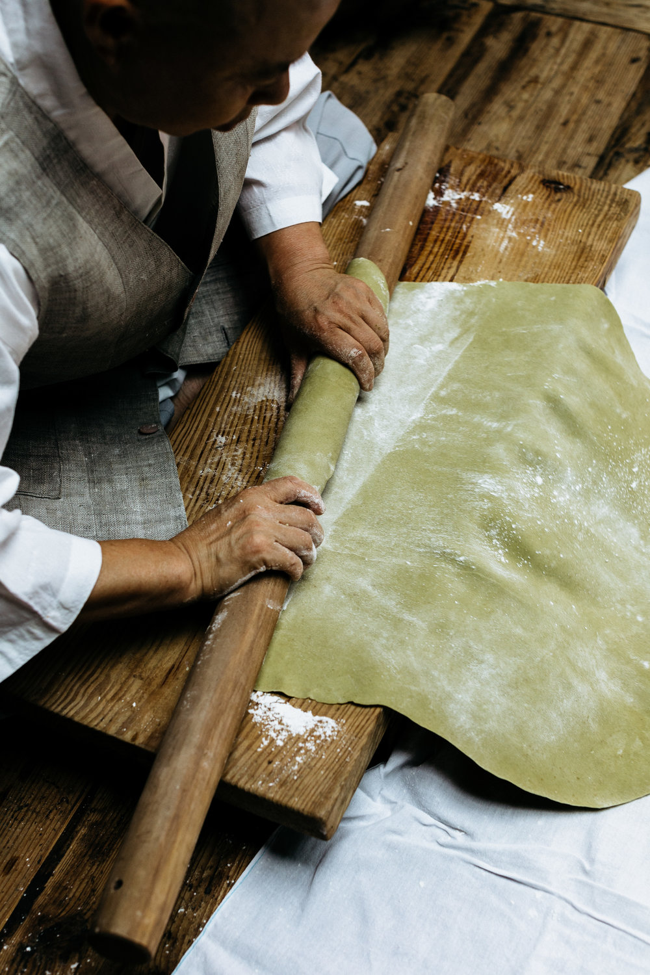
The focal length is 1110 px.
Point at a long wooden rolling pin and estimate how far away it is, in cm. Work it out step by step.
Pixel: (243, 627)
Endpoints: (120, 961), (441, 101)
Apparent size = √((441 - 120)² + (961 - 101)²) = 918 px
Physical size ≈ 84.0 cm
Depth = focal length · physical size / apparent size = 1110 · 84.0 / 918 = 101.6 cm
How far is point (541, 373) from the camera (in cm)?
134.5
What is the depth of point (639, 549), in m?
1.269
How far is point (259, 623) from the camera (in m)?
1.086
